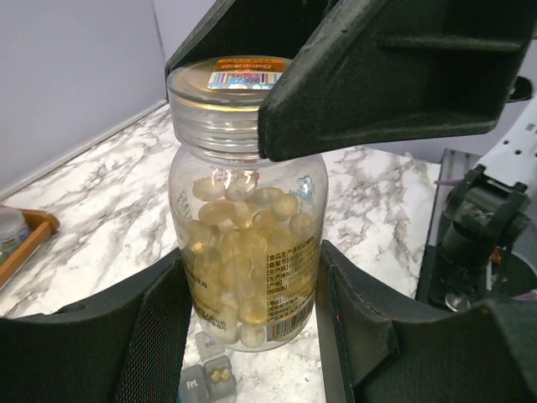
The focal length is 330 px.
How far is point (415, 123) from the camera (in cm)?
9.0
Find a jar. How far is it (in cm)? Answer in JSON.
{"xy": [248, 211], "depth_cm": 8.8}
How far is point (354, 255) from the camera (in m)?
0.497
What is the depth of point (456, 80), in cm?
9.8
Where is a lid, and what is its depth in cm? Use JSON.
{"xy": [12, 218], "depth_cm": 48.5}
